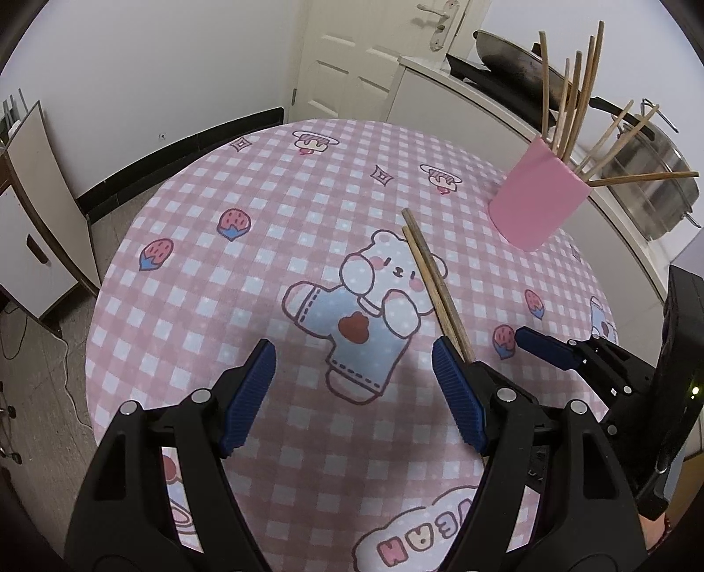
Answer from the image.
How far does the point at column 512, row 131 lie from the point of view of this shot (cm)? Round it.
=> 39 cm
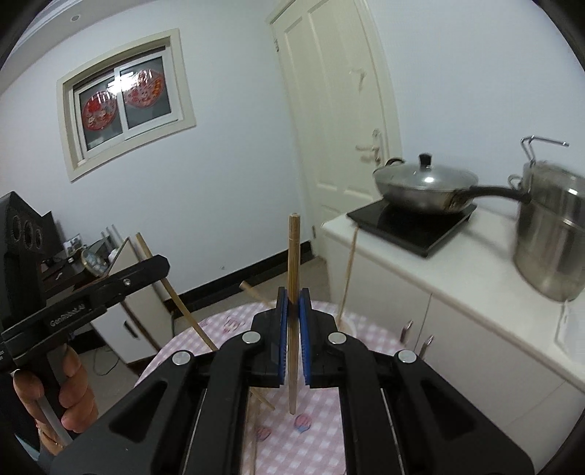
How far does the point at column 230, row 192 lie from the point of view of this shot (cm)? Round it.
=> 156 cm
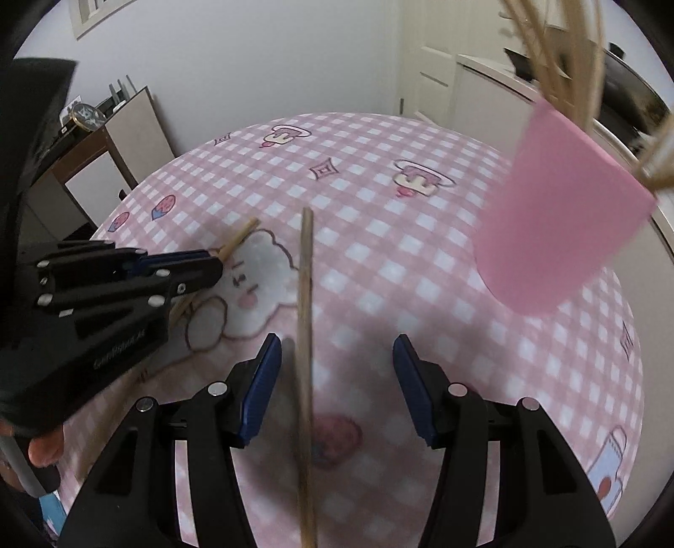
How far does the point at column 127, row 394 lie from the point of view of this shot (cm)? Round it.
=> 11 cm
